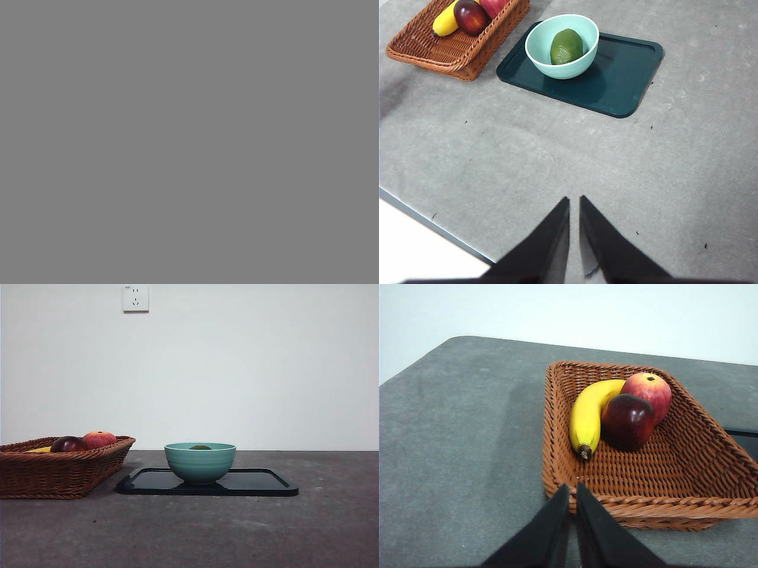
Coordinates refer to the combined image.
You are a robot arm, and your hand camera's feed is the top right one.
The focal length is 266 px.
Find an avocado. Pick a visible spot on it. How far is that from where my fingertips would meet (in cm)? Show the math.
Where the fingertips would meet: pixel (575, 205), depth ≈ 12.3 cm
Avocado: pixel (566, 45), depth ≈ 42.4 cm
Ahead = object depth - fingertip depth = 42.4 - 12.3 = 30.1 cm
Right of the fingertips ≈ -1.2 cm
Down from the fingertips ≈ -18.1 cm
Total distance = sqrt(ahead^2 + right^2 + down^2) = sqrt(30.1^2 + (-1.2)^2 + (-18.1)^2) = 35.1 cm
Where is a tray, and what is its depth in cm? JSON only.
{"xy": [627, 76], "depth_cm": 44.2}
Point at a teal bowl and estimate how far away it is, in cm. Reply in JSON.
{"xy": [559, 68], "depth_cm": 40.6}
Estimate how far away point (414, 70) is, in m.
0.546
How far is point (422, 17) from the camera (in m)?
0.545
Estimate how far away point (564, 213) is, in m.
0.103
